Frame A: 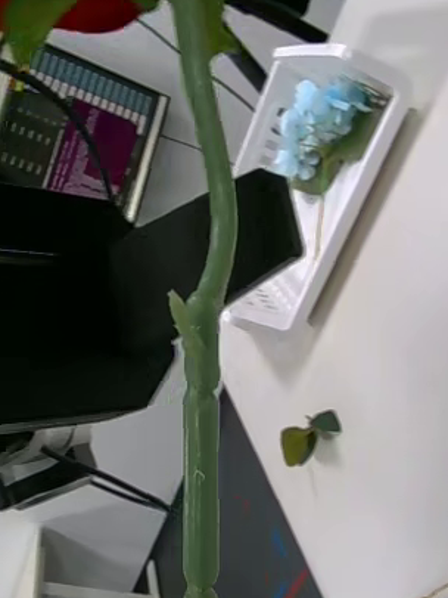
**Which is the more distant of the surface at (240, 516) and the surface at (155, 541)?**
surface at (155, 541)

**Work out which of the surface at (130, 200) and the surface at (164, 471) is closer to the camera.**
surface at (130, 200)

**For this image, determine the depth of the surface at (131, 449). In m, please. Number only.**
2.93

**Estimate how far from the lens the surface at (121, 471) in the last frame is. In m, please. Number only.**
2.97

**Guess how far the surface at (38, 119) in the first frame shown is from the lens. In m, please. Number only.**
2.17

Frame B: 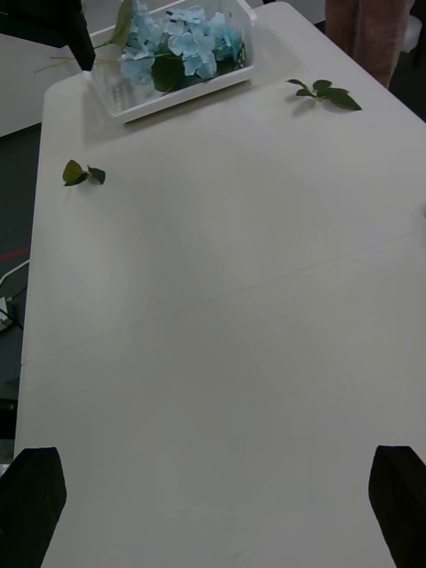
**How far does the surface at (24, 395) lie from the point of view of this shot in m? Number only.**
0.48

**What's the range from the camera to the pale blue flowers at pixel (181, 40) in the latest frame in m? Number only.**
0.69

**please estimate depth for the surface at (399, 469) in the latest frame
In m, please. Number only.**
0.08

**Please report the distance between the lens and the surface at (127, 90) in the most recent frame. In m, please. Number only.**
0.87

